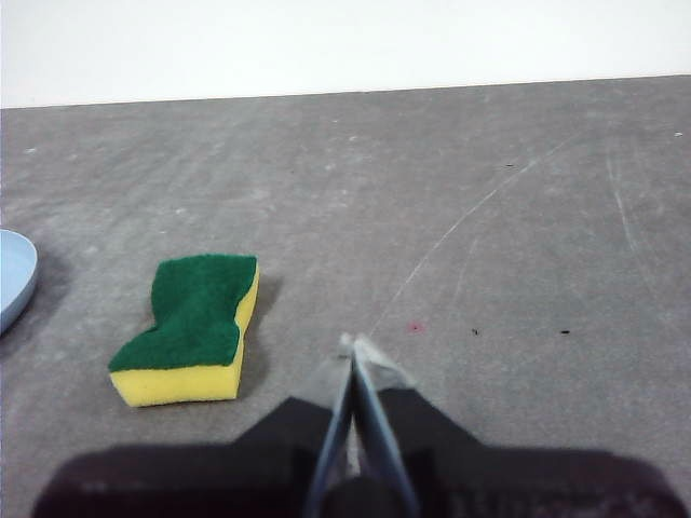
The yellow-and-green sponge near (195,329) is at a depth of 27.3 cm.
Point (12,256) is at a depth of 38.5 cm.
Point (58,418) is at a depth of 27.2 cm.
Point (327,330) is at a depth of 31.4 cm.
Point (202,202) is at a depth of 47.8 cm.
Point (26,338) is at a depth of 33.0 cm.
